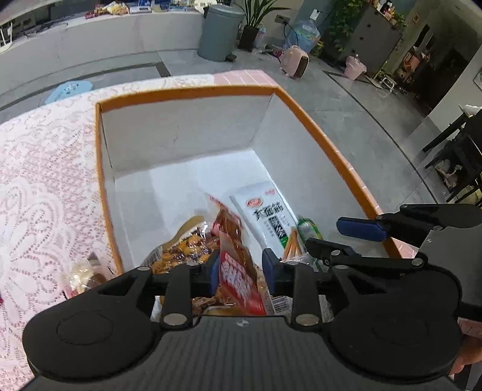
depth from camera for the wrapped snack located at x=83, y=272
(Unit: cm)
15.4 cm.
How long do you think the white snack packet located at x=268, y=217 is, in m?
0.088 m.
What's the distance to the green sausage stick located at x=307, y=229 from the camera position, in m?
0.252 m.
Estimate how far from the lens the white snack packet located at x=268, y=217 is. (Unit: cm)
27.2 cm.
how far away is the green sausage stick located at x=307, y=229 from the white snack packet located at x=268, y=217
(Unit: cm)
5.0 cm.
